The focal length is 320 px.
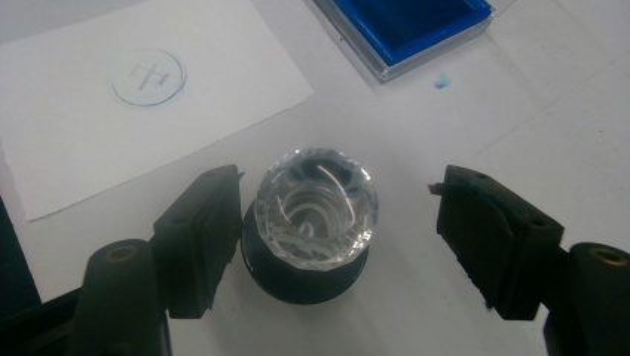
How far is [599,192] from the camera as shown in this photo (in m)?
0.18

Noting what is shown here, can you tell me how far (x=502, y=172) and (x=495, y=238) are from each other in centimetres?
11.8

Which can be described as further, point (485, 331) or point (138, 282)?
point (485, 331)

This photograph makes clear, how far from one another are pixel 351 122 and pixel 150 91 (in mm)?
109

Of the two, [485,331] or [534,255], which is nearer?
[534,255]

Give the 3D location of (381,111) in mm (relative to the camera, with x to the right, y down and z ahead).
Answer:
(38, -38, 182)

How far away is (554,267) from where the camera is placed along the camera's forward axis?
0.07 m

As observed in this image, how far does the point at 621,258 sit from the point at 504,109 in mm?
149

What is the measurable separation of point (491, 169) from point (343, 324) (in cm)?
11.4

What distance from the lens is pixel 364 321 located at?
143 millimetres

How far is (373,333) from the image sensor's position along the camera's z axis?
0.14 metres

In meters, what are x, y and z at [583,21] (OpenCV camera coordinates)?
(0.190, -0.111, 0.226)

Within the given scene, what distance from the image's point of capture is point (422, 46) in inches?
7.15

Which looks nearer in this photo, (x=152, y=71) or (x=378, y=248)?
(x=378, y=248)

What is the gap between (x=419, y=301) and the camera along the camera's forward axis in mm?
149

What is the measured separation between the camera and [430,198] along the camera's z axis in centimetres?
16.7

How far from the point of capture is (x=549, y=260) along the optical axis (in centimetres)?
7.0

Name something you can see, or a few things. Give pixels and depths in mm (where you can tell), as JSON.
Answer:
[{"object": "stamp", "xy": [315, 206]}, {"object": "paper", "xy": [149, 95], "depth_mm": 171}]
